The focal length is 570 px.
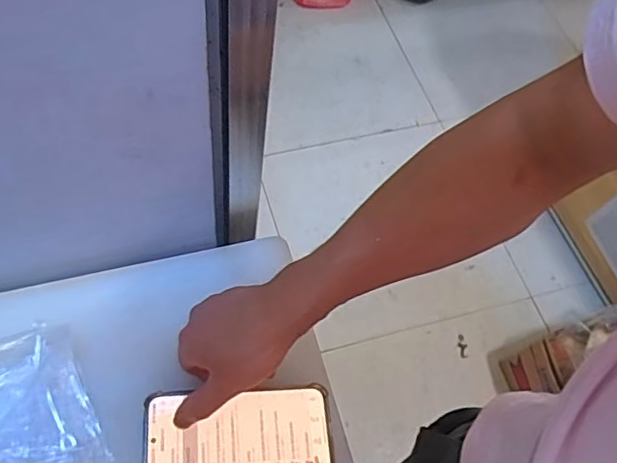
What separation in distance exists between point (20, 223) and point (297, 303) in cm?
24.9

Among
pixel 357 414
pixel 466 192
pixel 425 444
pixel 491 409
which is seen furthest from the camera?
pixel 357 414

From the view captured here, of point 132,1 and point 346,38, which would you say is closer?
point 132,1

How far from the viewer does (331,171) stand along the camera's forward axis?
1.602 meters

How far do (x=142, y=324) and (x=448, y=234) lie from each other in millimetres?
292

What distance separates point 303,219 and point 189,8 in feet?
3.927

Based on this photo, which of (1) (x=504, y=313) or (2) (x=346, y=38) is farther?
(2) (x=346, y=38)

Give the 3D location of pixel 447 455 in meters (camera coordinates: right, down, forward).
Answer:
(0.120, 0.196, 0.513)

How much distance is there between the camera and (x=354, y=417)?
1.342 meters

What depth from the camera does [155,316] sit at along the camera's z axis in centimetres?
53.2

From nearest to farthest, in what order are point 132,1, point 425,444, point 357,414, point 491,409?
point 132,1, point 491,409, point 425,444, point 357,414

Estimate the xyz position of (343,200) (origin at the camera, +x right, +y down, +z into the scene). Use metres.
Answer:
(0.092, -0.086, 1.577)

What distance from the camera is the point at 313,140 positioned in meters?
1.617

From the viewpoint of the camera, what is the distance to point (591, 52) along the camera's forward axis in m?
0.336

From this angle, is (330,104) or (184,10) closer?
(184,10)

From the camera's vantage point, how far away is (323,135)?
1630 millimetres

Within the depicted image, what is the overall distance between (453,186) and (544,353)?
0.966 m

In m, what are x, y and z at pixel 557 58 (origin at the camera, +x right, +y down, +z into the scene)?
(0.780, -0.546, 1.846)

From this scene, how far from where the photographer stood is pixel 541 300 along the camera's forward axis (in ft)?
4.927

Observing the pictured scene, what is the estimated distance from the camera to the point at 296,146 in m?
1.596

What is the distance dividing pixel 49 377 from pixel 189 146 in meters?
0.233

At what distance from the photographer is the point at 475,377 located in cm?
140.4

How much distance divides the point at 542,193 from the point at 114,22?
0.995ft
